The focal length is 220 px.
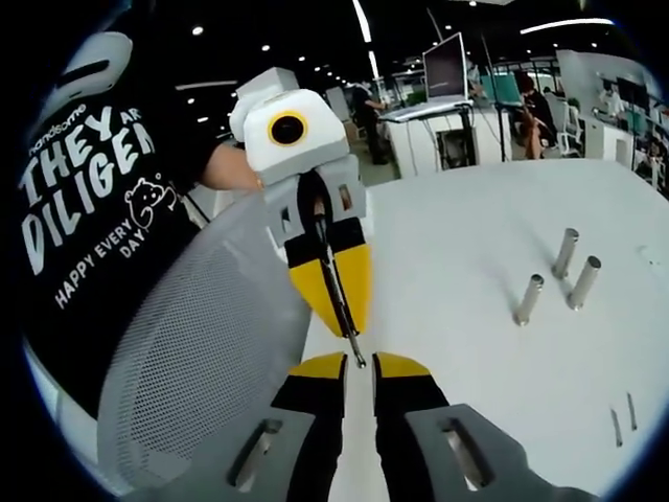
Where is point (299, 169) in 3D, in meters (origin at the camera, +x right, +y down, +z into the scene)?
(-0.037, -0.065, 0.158)

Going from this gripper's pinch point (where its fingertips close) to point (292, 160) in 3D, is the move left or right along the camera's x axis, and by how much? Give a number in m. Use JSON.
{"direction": "left", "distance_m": 0.045}

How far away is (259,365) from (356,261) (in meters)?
0.21

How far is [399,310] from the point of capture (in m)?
0.24

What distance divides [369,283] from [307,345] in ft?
0.53

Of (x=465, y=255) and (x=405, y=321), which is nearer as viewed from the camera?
(x=405, y=321)

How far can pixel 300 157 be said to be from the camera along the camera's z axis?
14.9 cm

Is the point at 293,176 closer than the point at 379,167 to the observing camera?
Yes

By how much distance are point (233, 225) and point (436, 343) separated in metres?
0.30

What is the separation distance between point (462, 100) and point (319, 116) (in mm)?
595

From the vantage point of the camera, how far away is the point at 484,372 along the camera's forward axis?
15.0 cm

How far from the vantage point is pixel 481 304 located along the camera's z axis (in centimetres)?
20.5

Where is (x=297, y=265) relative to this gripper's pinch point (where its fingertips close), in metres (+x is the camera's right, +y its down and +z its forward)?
(-0.033, -0.056, 0.000)

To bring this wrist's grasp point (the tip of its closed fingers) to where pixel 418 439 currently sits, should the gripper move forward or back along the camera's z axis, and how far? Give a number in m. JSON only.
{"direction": "back", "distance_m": 0.083}

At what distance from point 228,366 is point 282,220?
0.598 feet

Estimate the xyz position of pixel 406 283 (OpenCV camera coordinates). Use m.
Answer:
(0.072, 0.035, 0.268)

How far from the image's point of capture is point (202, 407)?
0.15 metres

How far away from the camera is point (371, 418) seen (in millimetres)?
153

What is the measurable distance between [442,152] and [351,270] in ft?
8.07

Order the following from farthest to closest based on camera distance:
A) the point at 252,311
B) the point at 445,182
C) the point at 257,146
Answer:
the point at 445,182, the point at 252,311, the point at 257,146

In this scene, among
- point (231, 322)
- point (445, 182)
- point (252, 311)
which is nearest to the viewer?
point (231, 322)

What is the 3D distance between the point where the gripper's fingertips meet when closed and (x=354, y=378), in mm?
87

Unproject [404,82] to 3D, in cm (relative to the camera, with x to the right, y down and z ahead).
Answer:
(117.1, -363.2, 349.4)

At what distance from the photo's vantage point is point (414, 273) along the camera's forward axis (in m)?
0.28

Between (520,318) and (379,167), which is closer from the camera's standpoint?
(520,318)

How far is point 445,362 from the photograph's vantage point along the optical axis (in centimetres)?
17.4

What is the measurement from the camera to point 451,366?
0.552 feet
